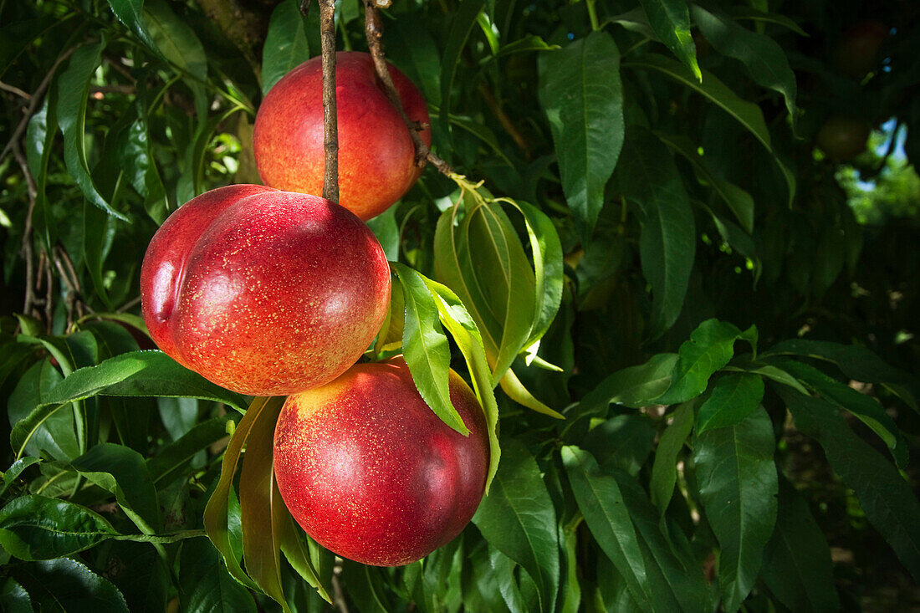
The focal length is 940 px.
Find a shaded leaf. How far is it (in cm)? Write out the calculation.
Pixel: (660, 223)
Opposite edges: (643, 128), (672, 323)
Size in pixels = √((672 - 643)² + (323 - 128)²) = 197 px
Actual size ≈ 8.4 cm
Distance = focal length · actual size / size in pixels = 940 · 8.4 / 197 = 40.1 cm
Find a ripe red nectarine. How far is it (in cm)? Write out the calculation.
Pixel: (264, 288)
Opposite edges: (140, 279), (389, 298)
Size in pixels = √((389 - 140)² + (298 - 279)²) = 250 px
Actual size ≈ 7.0 cm
Distance = focal length · actual size / size in pixels = 940 · 7.0 / 250 = 26.3 cm
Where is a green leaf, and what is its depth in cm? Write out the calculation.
Pixel: (122, 384)
Opposite edges: (14, 426), (238, 395)
Size in pixels = √((238 - 14)² + (426 - 395)²) = 226 px
Actual size ≈ 7.6 cm
Distance = focal length · actual size / size in pixels = 940 · 7.6 / 226 = 31.6 cm
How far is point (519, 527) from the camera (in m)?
0.34
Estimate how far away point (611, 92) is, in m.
0.35
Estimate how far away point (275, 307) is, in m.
0.26
